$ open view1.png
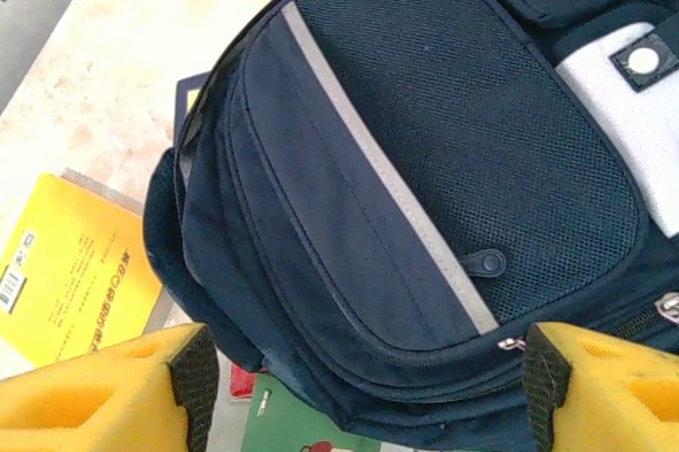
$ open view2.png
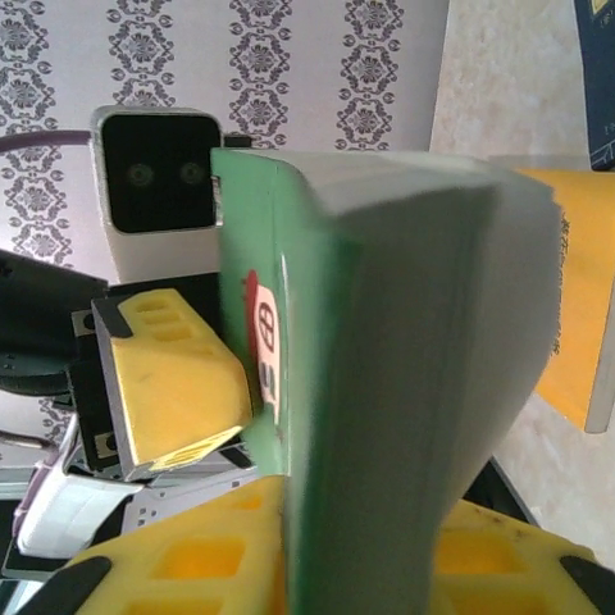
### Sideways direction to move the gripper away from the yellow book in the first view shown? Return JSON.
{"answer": "right"}

